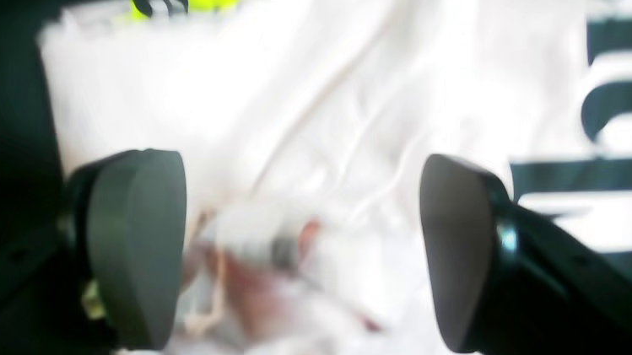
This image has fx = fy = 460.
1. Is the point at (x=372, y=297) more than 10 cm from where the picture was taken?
yes
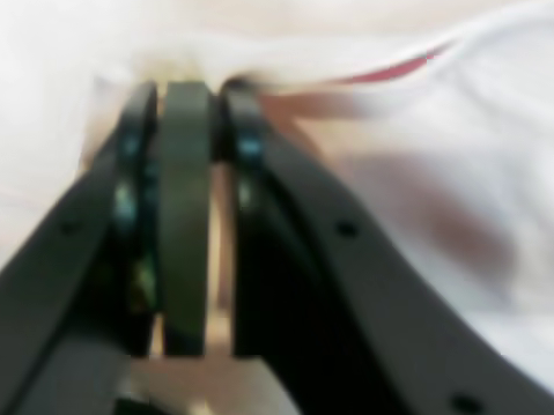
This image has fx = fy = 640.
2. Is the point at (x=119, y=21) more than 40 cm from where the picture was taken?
no
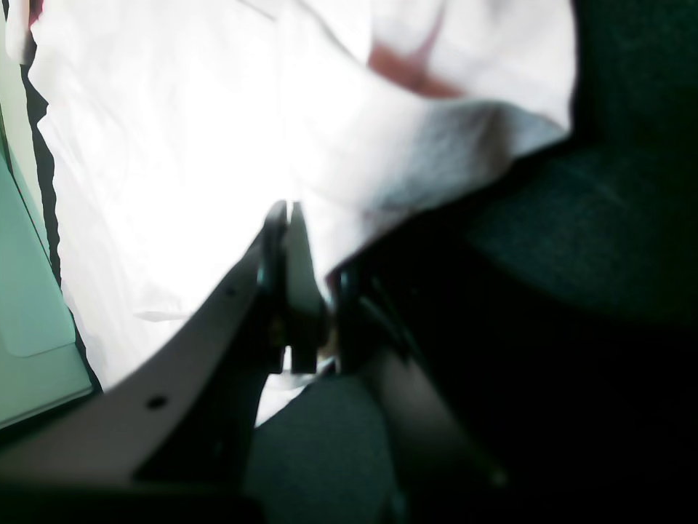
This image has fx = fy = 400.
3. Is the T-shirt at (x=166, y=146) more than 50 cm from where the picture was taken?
no
